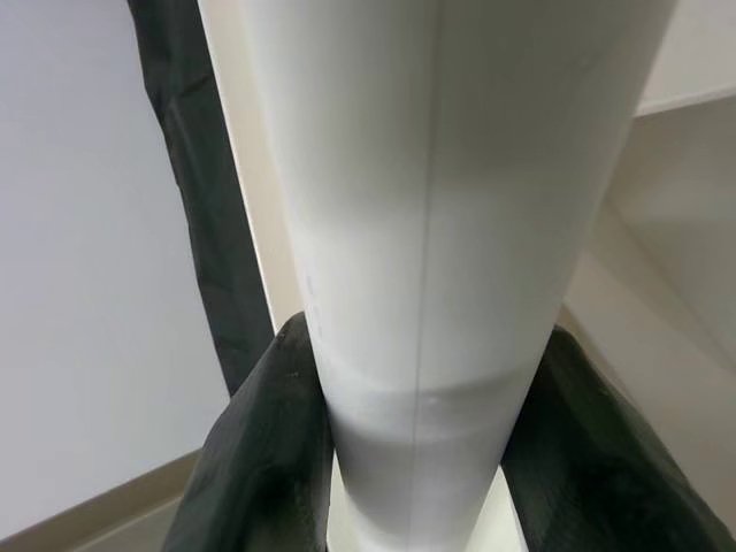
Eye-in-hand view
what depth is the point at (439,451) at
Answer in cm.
About 6.8 cm.

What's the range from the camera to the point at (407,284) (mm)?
About 55 mm.

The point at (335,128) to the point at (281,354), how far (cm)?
About 3.5 cm.

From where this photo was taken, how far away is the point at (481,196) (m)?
About 0.051 m.

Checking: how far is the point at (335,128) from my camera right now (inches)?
About 2.0 in.

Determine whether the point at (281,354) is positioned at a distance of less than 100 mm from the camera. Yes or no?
Yes.

